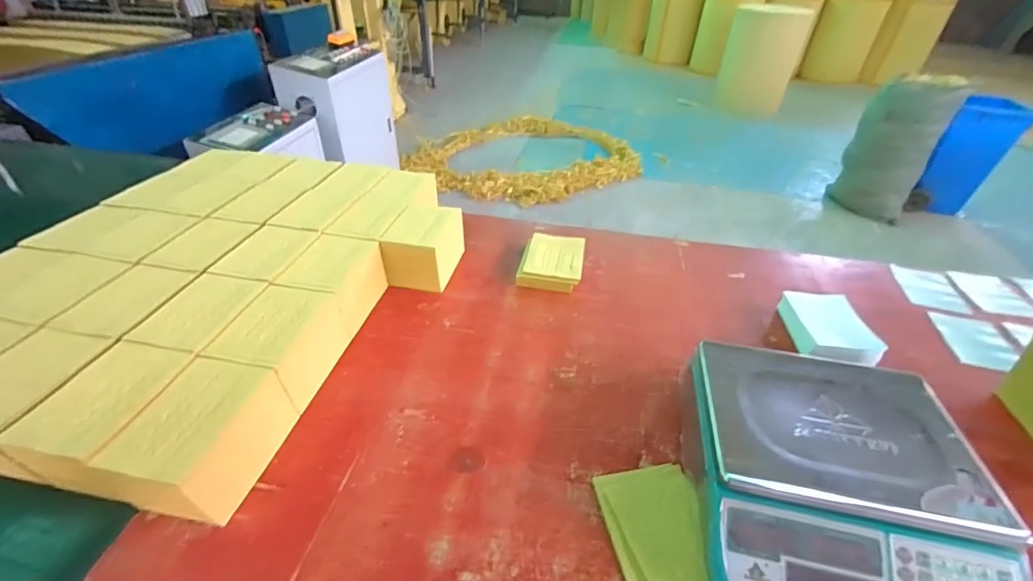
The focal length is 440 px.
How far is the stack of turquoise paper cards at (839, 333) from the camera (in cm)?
79.0
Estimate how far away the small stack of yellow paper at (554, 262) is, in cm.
94.7
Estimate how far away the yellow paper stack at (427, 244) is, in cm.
91.6
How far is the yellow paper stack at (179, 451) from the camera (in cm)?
55.6
